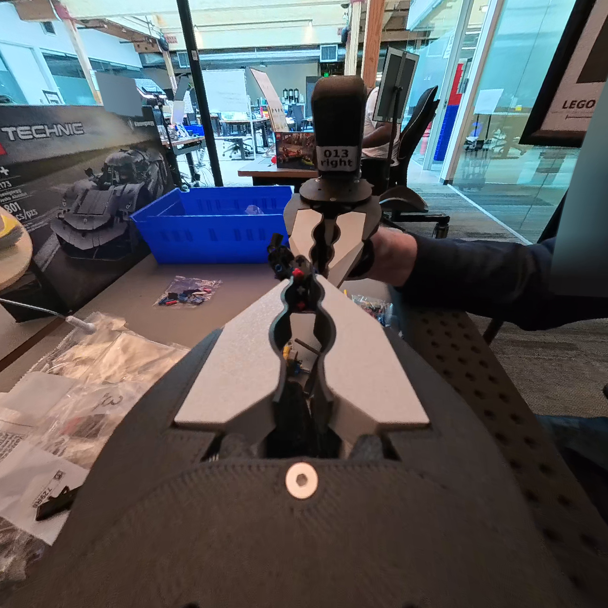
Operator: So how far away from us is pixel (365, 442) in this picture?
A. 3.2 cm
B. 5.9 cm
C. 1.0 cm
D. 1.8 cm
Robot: B
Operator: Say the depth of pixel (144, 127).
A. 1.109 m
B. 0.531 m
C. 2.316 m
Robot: B
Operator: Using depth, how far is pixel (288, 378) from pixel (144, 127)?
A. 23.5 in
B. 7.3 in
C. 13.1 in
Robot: A
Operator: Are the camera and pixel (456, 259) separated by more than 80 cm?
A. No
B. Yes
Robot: A
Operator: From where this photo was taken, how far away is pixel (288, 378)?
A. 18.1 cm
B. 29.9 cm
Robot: B
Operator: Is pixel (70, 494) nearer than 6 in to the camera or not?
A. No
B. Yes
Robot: A
